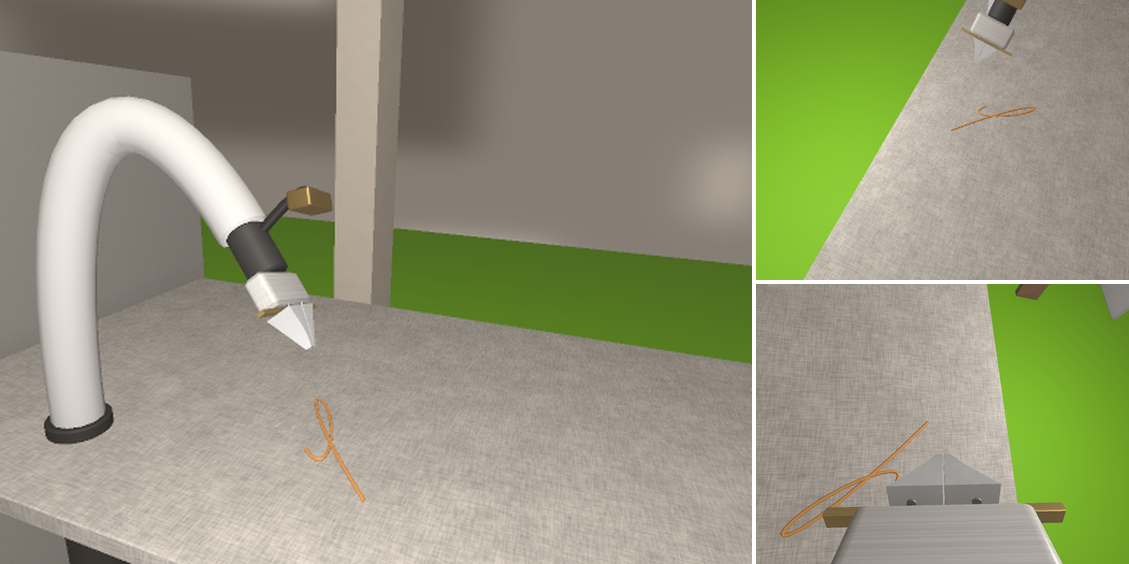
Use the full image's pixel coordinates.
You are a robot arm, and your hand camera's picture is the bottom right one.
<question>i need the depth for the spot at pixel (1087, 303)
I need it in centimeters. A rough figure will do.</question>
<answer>163 cm</answer>
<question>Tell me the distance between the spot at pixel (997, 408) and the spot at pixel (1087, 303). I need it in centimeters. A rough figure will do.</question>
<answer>183 cm</answer>
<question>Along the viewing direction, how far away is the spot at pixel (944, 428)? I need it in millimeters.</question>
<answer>372 mm</answer>
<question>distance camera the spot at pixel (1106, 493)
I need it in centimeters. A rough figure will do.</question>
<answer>116 cm</answer>
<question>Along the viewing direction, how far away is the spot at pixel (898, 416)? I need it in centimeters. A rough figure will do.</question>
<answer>36 cm</answer>
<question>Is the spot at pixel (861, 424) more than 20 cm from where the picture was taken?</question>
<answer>Yes</answer>
